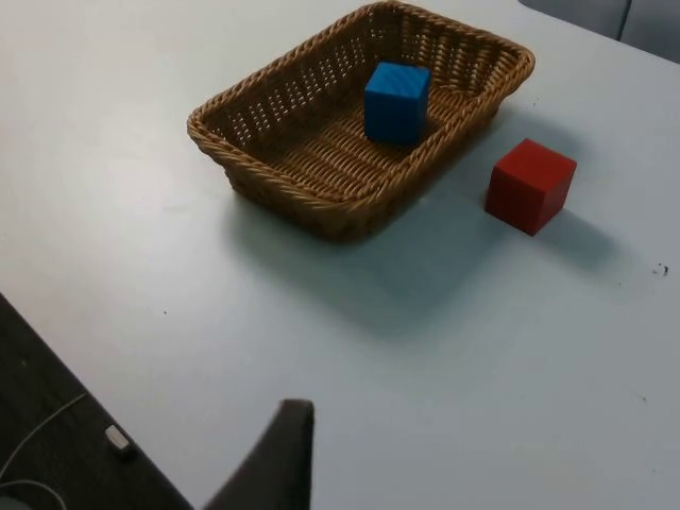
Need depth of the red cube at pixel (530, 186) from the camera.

~51 cm

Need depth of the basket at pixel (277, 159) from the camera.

~60 cm

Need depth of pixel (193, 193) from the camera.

~59 cm

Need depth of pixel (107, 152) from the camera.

~63 cm

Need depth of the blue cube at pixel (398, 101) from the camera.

~58 cm

